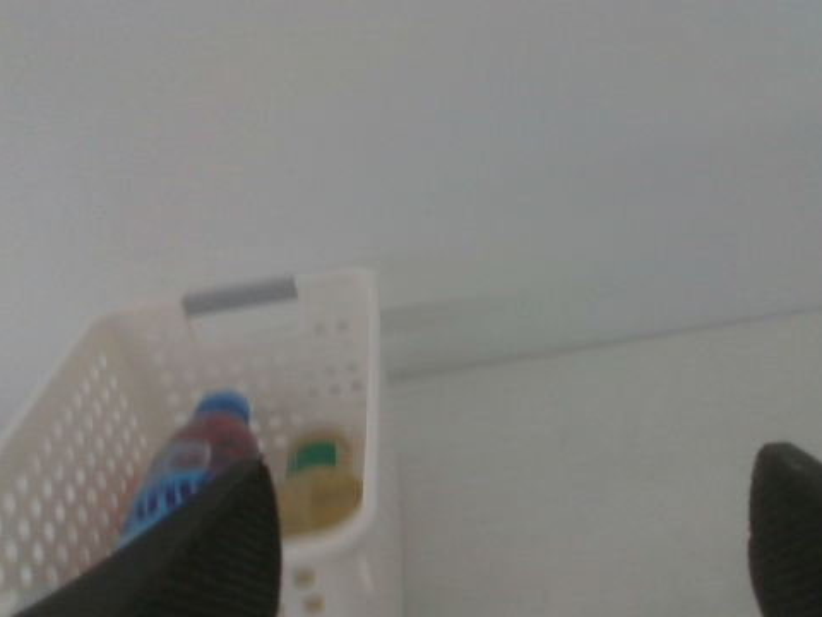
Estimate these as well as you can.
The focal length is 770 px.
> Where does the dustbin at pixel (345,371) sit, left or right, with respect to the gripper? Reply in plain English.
Measured against the claw, the dustbin at pixel (345,371) lies left.
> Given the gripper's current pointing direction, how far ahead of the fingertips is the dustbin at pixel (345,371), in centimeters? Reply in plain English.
The forward offset of the dustbin at pixel (345,371) from the gripper's fingertips along the approach axis is 38.2 cm.
